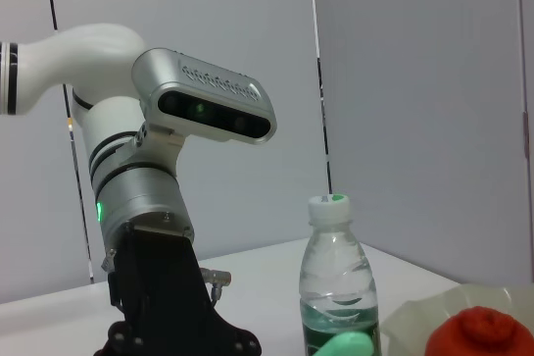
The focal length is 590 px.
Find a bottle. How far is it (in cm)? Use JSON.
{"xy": [337, 283], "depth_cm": 44.6}
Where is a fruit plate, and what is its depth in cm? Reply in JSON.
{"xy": [409, 328], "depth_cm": 52.6}
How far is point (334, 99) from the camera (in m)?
0.953
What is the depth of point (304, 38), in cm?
97.2
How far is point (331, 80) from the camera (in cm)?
95.5
